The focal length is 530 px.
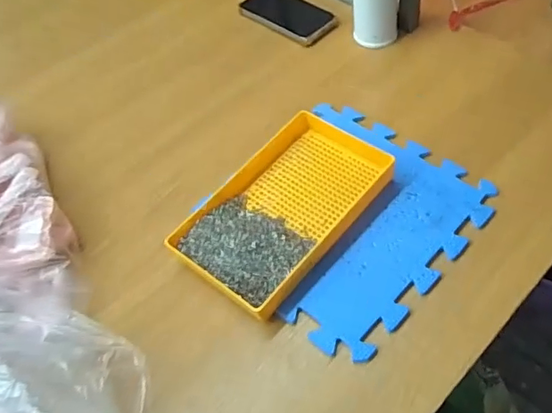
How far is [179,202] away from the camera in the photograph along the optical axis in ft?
2.319

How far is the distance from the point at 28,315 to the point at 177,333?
15.5cm

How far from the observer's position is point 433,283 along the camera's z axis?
55.7 cm

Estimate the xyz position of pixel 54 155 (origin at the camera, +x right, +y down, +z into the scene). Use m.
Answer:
(-0.292, -0.067, 0.757)

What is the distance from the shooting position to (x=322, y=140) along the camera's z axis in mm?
688

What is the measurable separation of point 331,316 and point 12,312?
330 mm

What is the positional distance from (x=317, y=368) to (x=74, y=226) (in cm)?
35.3

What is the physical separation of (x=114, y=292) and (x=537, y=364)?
1085mm

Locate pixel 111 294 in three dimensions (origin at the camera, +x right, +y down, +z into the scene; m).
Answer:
(-0.185, 0.101, 0.629)

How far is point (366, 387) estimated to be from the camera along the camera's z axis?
1.655 feet

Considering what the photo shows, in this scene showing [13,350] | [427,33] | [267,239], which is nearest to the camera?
[13,350]

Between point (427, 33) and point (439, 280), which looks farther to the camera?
point (427, 33)

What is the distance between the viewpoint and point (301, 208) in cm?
64.0

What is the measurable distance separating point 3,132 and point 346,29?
51.6cm

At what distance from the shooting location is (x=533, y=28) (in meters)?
0.834

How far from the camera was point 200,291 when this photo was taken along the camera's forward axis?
605 mm

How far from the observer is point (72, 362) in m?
0.509

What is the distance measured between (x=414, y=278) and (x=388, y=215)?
3.47 inches

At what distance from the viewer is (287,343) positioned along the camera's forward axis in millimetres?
551

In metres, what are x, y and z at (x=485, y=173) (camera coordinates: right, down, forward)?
(0.265, -0.043, 0.645)

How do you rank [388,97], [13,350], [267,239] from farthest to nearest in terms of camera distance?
1. [388,97]
2. [267,239]
3. [13,350]

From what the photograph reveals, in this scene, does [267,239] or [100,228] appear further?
[100,228]

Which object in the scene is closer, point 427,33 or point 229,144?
point 229,144
